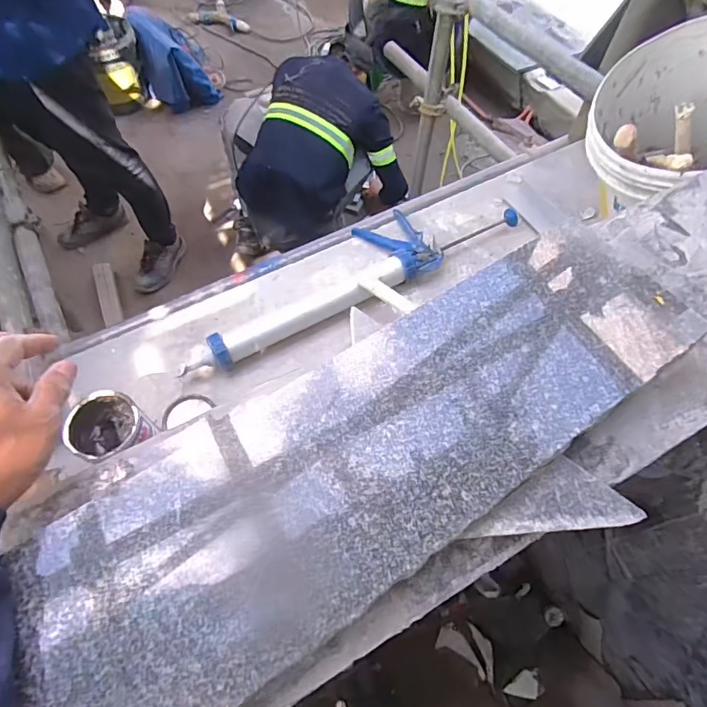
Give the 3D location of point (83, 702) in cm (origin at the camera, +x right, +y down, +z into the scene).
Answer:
(-14.4, 18.6, 25.3)

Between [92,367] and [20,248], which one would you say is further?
[20,248]

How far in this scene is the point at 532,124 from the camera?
2086mm

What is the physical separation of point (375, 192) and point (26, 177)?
1.432 m

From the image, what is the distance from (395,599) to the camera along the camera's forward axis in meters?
0.318

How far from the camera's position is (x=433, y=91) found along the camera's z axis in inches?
53.64

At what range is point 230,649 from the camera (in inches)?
10.58

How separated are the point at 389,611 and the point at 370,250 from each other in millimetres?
764

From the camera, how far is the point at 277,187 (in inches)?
57.10

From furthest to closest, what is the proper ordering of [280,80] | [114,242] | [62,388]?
[114,242], [280,80], [62,388]

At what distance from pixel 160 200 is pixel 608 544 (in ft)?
5.350

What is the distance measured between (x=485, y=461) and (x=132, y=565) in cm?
23.5

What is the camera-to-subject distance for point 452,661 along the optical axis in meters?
1.170

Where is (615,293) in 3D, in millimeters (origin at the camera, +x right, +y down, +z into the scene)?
(219, -50, 402)

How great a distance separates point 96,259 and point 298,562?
1.967 meters

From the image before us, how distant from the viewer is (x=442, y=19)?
3.894ft

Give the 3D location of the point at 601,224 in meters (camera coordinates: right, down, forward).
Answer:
(0.251, -0.131, 0.488)

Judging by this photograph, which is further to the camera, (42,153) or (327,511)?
(42,153)

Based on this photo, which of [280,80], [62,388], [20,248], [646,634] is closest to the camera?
[62,388]

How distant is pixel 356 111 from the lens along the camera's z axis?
1.486 meters

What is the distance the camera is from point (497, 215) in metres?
1.010

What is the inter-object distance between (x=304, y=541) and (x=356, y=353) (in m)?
0.141

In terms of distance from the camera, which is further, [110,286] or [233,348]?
[110,286]
